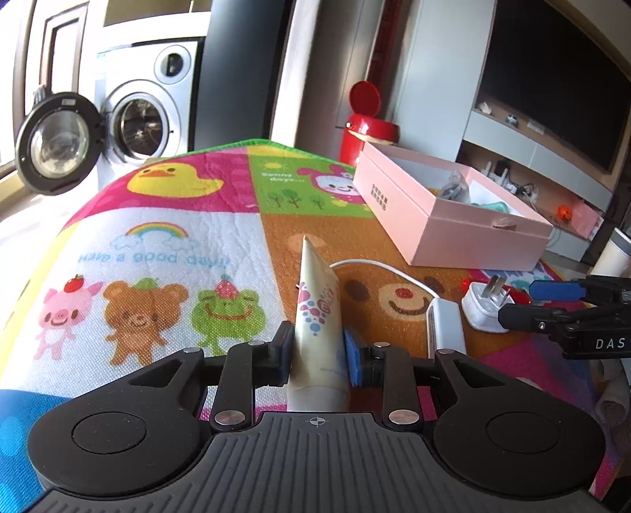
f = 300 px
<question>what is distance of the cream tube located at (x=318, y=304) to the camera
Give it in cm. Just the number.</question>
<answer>14.8</answer>
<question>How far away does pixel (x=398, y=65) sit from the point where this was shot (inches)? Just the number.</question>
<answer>56.2</answer>
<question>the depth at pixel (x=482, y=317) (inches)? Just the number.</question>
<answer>7.7</answer>
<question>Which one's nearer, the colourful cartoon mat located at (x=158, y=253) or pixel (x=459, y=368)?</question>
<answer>pixel (x=459, y=368)</answer>
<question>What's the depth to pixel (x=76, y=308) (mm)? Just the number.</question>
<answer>141</answer>
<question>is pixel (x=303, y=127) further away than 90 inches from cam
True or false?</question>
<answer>false</answer>
